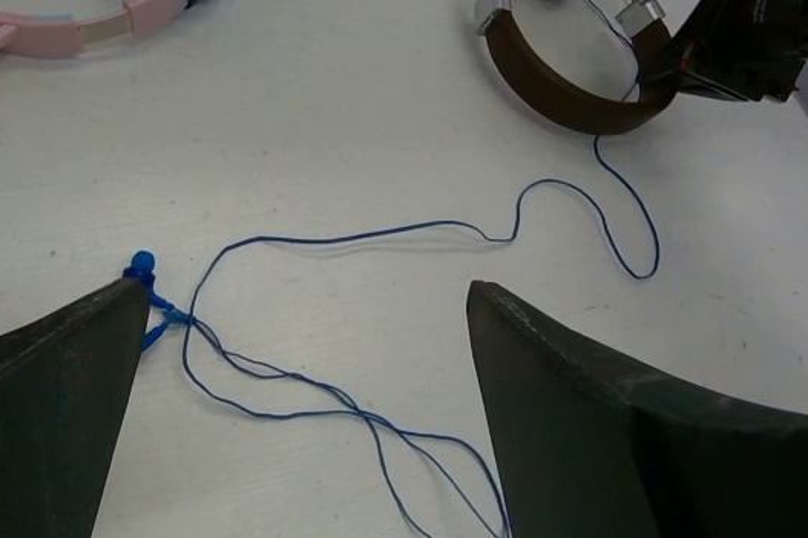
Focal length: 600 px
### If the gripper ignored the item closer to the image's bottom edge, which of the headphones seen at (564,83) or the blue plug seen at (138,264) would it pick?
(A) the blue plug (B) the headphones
B

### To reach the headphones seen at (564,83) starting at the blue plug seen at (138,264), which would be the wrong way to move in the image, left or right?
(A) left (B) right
A

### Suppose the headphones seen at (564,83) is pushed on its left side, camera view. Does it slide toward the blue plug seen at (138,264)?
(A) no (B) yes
A

